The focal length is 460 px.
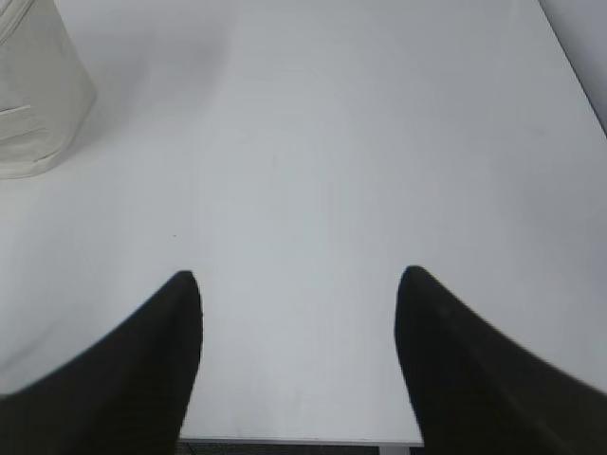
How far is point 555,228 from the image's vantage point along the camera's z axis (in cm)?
38.1

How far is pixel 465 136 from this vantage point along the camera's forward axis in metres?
0.45

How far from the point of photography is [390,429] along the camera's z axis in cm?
30.3

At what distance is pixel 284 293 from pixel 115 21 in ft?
1.41

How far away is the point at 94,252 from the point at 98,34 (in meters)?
0.31

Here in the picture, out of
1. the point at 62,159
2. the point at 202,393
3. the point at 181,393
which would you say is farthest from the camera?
the point at 62,159

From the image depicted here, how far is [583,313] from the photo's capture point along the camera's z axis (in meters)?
0.34

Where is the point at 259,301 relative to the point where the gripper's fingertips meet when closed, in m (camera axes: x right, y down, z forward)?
(-0.034, 0.045, 0.237)

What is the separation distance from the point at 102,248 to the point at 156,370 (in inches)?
13.40

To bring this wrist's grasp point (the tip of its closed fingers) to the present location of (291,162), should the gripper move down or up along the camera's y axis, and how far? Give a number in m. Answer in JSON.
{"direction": "up", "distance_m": 0.070}

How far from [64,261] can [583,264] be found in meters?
0.42

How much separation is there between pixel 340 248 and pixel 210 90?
0.24 meters

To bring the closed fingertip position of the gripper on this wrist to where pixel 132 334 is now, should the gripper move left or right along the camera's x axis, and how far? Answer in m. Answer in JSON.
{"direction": "left", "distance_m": 0.031}

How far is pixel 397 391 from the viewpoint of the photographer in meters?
0.32

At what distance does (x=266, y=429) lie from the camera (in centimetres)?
30.7

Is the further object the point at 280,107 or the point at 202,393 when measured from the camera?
the point at 280,107

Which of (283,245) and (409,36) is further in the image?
(409,36)

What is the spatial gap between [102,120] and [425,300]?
0.46 metres

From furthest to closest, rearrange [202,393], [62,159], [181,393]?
[62,159] > [202,393] > [181,393]

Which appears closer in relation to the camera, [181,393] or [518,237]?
[181,393]

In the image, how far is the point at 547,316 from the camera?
1.116 feet

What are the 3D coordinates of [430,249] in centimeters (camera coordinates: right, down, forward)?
(10.0, 3.2, 37.6)

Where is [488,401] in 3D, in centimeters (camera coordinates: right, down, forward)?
(2.7, 2.8, 6.9)

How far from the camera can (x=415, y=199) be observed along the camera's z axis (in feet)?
1.33

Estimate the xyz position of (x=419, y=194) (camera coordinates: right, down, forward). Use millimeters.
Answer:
(100, -14, 408)

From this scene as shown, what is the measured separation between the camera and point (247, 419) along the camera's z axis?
0.31m

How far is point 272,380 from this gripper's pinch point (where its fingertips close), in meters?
0.22
